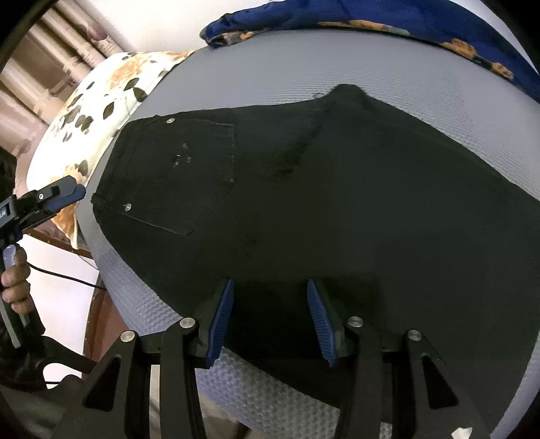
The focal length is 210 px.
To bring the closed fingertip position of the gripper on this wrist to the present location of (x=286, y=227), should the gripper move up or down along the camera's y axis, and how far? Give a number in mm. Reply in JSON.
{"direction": "up", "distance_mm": 38}

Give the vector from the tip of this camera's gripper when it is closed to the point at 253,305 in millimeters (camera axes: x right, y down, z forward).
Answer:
(-11, 13, 2)

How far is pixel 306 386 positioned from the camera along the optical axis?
0.341 feet

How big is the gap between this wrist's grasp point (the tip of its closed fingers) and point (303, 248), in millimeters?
33

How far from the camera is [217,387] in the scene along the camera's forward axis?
120 mm

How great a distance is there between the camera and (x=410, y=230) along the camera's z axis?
4.45 inches

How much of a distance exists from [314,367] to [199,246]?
0.12 m

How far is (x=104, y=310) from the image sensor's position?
3.374 ft

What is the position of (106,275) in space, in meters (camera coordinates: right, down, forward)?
(-0.207, 0.059, 0.206)

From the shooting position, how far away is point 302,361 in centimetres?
11.1

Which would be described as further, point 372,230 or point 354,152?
point 354,152

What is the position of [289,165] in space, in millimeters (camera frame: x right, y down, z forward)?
(17, -49, 155)

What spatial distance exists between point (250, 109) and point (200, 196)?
0.352 feet

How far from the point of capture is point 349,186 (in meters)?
0.14

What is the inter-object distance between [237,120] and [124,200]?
0.535 ft

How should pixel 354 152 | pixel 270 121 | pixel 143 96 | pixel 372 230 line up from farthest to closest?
1. pixel 143 96
2. pixel 270 121
3. pixel 354 152
4. pixel 372 230

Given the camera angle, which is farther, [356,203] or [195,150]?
[195,150]

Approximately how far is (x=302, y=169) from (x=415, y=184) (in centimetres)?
8.6

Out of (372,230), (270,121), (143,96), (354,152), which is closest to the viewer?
(372,230)

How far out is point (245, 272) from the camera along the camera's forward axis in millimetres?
140

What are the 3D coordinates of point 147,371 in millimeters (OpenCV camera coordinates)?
(-50, 59, 61)

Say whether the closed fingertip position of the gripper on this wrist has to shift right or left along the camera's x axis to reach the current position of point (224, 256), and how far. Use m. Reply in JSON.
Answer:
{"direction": "left", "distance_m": 0.032}

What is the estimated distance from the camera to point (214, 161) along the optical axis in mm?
182

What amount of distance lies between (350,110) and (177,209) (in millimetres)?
180

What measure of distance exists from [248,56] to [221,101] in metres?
0.15

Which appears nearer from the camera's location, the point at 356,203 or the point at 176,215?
the point at 356,203

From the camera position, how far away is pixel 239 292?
0.14 meters
